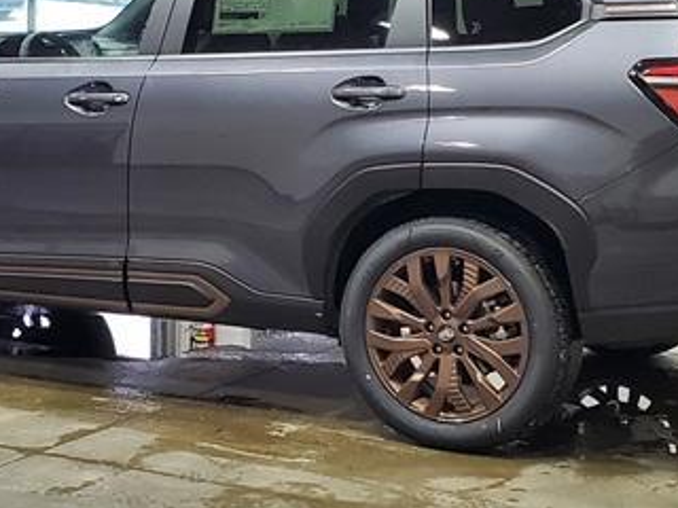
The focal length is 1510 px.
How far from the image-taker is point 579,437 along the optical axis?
496 centimetres

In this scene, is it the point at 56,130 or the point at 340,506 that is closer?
the point at 340,506

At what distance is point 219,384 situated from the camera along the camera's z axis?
220 inches

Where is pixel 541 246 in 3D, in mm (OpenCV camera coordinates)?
(612, -24, 4615)

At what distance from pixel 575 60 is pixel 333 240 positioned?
945 millimetres

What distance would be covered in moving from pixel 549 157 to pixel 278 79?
36.3 inches

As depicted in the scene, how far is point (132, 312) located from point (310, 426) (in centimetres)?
71

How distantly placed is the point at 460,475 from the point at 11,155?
6.26ft

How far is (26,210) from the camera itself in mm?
5191

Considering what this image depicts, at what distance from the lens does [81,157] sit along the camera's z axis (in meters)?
5.06

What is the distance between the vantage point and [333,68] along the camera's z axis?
15.5 feet

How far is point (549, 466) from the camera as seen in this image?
4645mm

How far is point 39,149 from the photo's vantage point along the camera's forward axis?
5.13 meters

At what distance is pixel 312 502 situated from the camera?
168 inches

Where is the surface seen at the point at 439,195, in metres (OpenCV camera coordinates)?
(0.31, -0.18, 4.71)

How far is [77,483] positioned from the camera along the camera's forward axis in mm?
4382

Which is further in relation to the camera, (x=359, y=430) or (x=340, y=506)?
(x=359, y=430)

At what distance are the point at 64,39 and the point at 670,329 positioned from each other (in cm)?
229

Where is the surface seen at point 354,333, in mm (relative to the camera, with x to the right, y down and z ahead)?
(49, 248, 4759)

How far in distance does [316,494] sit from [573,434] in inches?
41.3
